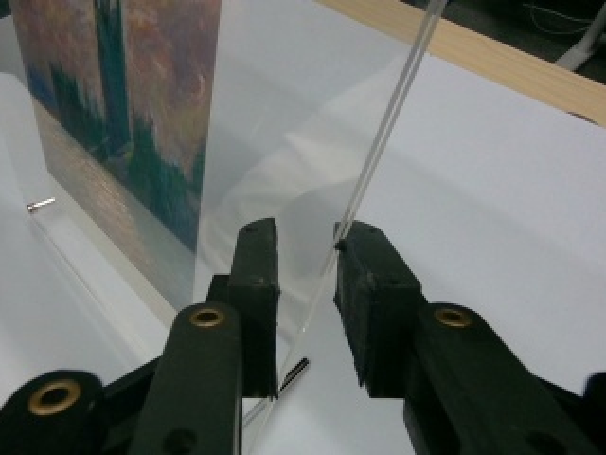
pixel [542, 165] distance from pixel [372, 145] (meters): 0.31
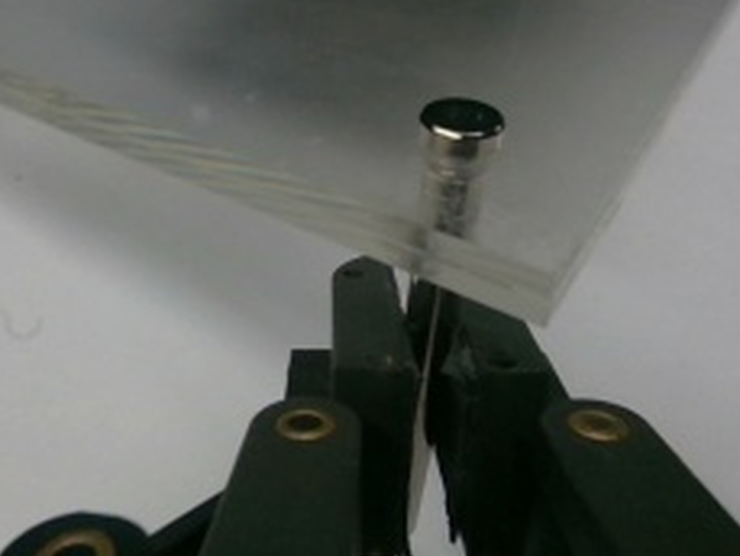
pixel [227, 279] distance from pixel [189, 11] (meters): 0.08
